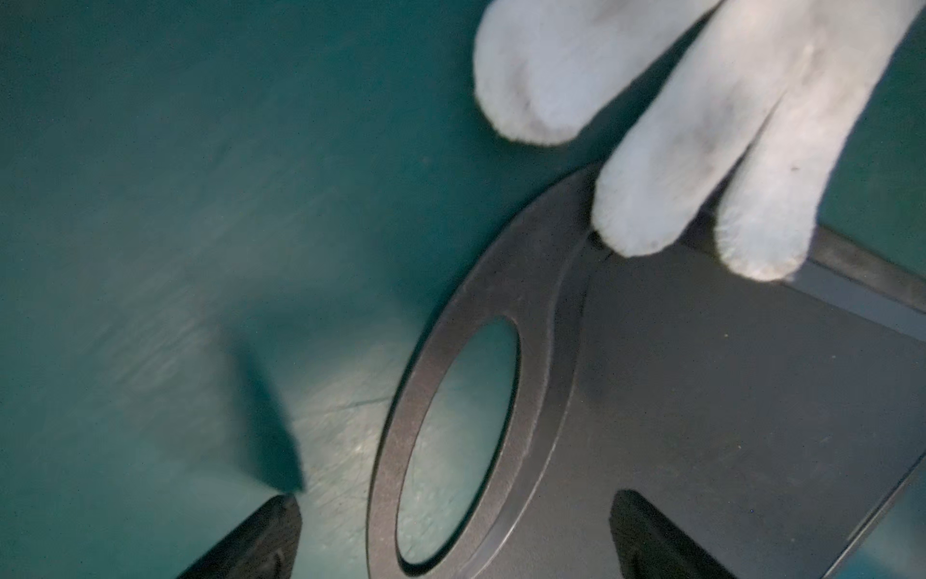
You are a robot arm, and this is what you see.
[INFO] alignment offset from the gripper's centerline to the board at (702, 401): Right by 9 centimetres, then up by 0 centimetres
[INFO] the board at (702, 401) along-axis offset from the gripper tips: 3 centimetres
